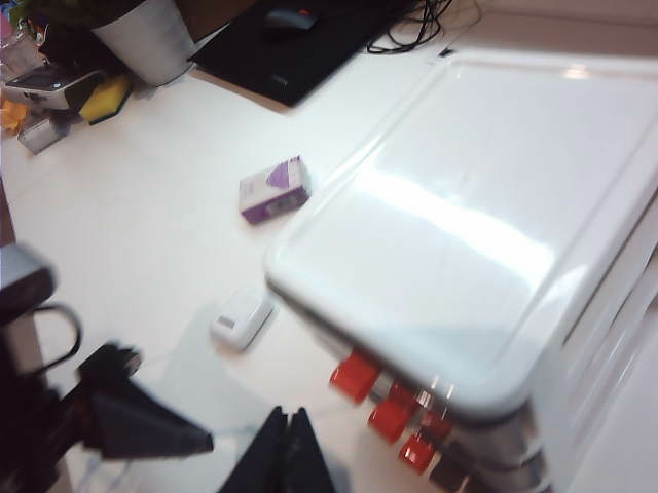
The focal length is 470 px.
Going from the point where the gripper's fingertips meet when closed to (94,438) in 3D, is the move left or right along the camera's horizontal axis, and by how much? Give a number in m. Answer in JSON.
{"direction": "left", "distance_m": 0.125}

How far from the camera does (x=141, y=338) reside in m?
0.465

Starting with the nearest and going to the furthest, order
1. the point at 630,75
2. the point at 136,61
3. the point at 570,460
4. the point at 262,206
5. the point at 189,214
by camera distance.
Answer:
the point at 630,75 → the point at 570,460 → the point at 262,206 → the point at 189,214 → the point at 136,61

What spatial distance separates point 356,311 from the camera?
183mm

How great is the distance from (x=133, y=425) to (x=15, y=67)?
3.559 ft

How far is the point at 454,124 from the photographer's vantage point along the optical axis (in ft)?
0.754

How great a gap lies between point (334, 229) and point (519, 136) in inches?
3.62

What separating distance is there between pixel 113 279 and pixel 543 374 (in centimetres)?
51.0

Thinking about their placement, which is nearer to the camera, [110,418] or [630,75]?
[630,75]

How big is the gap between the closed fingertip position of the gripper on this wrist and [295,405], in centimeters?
26.6

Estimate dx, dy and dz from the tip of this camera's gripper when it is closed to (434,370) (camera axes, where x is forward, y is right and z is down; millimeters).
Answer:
(59, 42, 4)

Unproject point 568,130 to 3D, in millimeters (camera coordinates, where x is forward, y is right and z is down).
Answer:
(197, 98, -48)

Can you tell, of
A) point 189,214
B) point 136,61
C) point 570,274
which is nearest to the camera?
point 570,274

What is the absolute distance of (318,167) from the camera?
53.1 cm

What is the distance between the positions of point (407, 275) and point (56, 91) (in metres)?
0.962

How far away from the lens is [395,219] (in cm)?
20.6

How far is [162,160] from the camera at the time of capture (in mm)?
697

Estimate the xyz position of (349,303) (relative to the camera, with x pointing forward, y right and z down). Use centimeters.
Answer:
(18.7, 0.6, 2.3)

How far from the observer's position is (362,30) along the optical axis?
0.664 metres

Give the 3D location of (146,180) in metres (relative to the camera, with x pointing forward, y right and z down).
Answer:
(0.679, -0.273, -0.094)

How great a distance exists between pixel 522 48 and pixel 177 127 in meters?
0.517

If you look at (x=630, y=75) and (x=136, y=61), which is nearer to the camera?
(x=630, y=75)

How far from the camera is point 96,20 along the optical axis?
0.832 m

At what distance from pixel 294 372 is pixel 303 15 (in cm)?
58.3

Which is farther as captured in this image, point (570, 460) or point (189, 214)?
point (189, 214)

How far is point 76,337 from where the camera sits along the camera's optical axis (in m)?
0.504

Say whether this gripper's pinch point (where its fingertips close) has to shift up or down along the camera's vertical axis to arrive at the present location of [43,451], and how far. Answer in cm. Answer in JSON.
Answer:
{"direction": "down", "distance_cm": 6.5}
